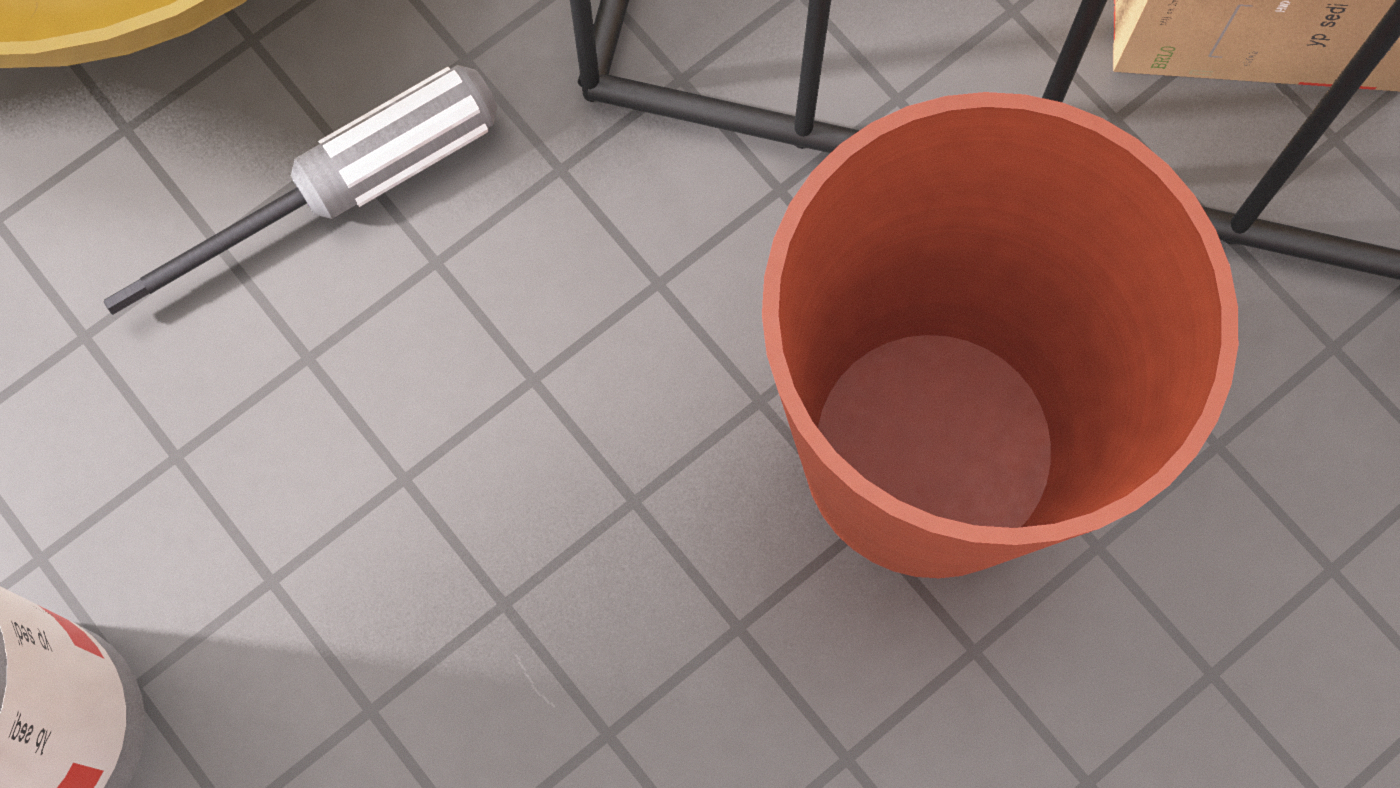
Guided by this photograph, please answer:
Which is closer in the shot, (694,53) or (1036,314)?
(1036,314)

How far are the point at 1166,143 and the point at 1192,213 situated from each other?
12.2 centimetres

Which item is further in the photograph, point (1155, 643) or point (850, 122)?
point (850, 122)

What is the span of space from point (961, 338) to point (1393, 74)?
12.5 centimetres

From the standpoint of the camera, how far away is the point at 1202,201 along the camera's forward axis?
1.498 feet

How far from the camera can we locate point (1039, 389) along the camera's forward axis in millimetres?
435

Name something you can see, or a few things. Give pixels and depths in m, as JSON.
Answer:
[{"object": "cup", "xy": [994, 330], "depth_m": 0.433}]

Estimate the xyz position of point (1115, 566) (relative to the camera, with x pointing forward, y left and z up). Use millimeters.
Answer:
(432, -96, -40)

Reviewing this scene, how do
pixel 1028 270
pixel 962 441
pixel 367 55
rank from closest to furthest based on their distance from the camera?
pixel 1028 270 < pixel 962 441 < pixel 367 55

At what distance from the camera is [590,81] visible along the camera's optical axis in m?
0.453

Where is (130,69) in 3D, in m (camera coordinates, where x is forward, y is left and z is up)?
(0.466, 0.141, 0.081)

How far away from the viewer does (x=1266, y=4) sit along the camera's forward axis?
427mm

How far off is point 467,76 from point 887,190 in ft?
0.409

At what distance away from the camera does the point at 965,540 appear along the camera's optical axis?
0.328 m

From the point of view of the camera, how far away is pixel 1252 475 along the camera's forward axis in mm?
438

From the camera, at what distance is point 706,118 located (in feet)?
1.494

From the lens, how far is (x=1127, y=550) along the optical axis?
433 millimetres

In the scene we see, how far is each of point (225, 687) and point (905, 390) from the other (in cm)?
17.0
